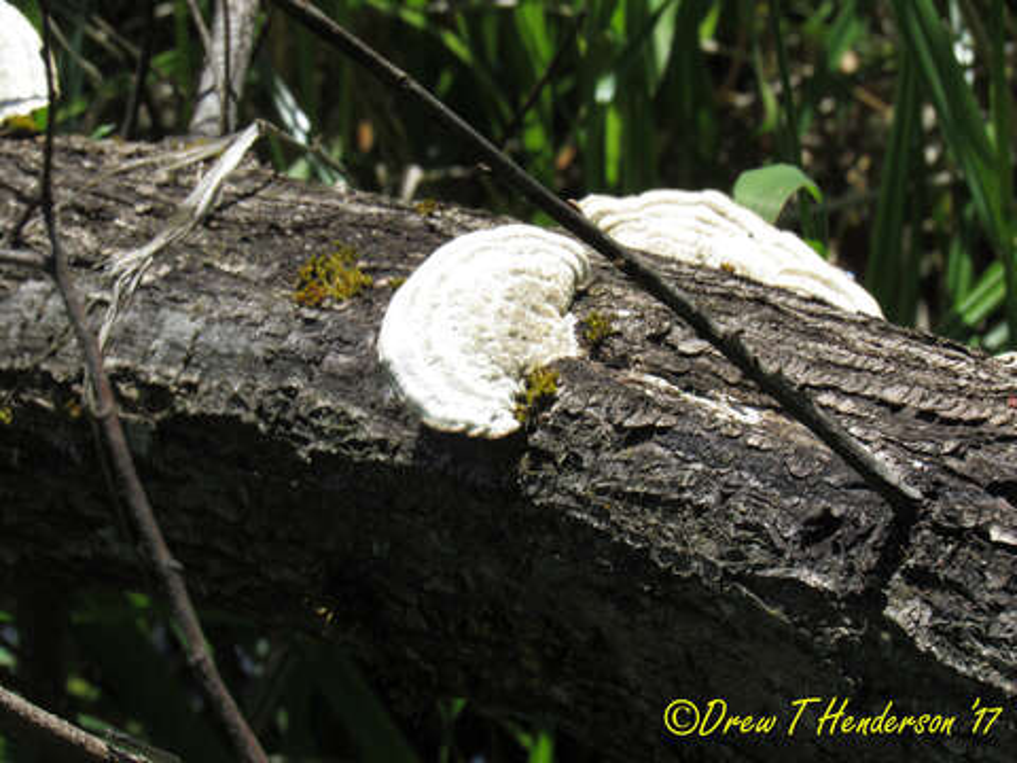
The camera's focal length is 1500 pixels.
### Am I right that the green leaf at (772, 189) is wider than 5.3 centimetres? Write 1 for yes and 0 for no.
0

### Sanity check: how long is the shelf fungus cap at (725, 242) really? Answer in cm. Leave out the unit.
12.8

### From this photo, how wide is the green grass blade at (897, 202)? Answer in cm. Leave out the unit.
1.4

